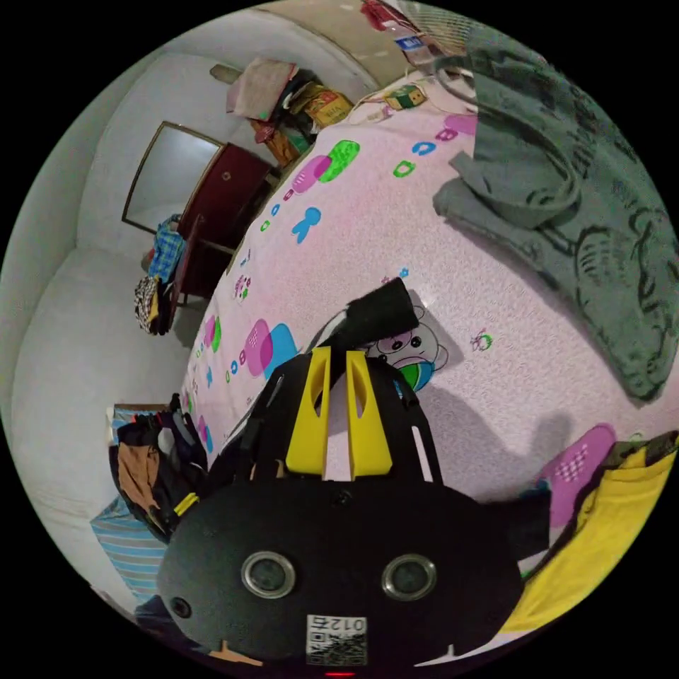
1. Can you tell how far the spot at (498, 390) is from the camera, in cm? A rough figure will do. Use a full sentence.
The spot at (498, 390) sits 16 cm from the camera.
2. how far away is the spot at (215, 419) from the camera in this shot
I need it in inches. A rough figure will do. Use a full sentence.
From where the picture was taken, the spot at (215, 419) is about 24 in away.
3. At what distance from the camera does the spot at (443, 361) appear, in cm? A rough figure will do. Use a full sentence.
The camera is separated from the spot at (443, 361) by 20 cm.
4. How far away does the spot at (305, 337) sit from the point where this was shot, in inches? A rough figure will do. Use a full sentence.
The spot at (305, 337) lies at roughly 13 in from the camera.
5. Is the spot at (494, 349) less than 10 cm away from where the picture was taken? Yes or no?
No
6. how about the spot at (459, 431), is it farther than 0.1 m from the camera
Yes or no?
Yes
